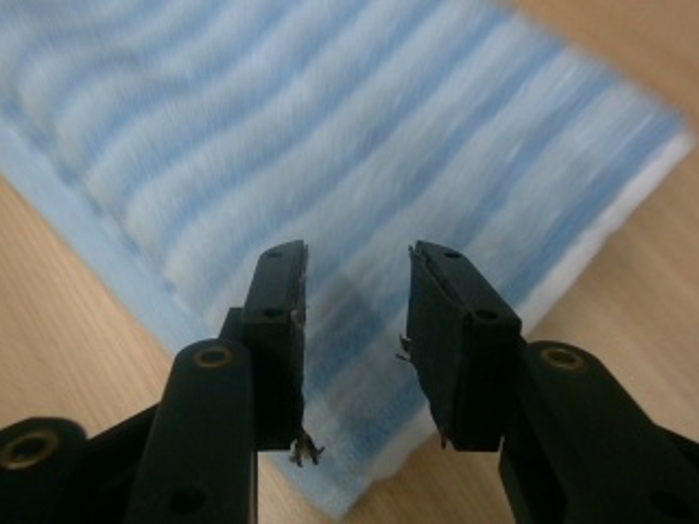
Operator: How far into the scene is the cloth located at 341,132, counting from the camera?
A) 16.1 centimeters B) 25.5 centimeters C) 64.4 centimeters D) 40.6 centimeters
Robot: A
Operator: Depth of pixel 344,492 from the viewer?
A) 12.4 centimeters B) 17.5 centimeters
Robot: A
Operator: Tell me which of pixel 339,236 and pixel 263,389 sits nearer to the lens.
A) pixel 339,236 B) pixel 263,389
Robot: B
Operator: Less than 30 centimeters between the lens and pixel 429,236?
A) Yes B) No
Robot: A
Operator: So which is further, pixel 212,346 or pixel 599,177?
A) pixel 212,346 B) pixel 599,177
Robot: B
Operator: Estimate the camera's range to pixel 3,372.
A) 20.3 centimeters B) 13.8 centimeters
Robot: B
Operator: How much is the distance from the cloth located at 341,132 to pixel 429,236?
A) 4.8 centimeters B) 7.7 centimeters
Robot: A
